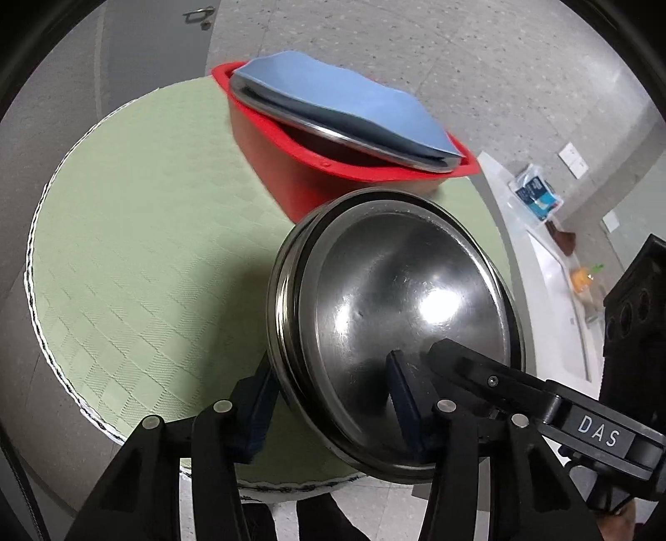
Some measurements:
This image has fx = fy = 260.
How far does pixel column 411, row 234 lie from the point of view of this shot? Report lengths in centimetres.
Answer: 14.4
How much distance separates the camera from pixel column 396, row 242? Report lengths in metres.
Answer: 0.139
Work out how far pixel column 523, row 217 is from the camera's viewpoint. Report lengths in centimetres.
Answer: 68.9
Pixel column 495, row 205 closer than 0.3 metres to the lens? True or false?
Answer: False
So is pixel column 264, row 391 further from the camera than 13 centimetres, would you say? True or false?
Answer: False
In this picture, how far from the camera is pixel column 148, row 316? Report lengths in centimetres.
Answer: 16.0
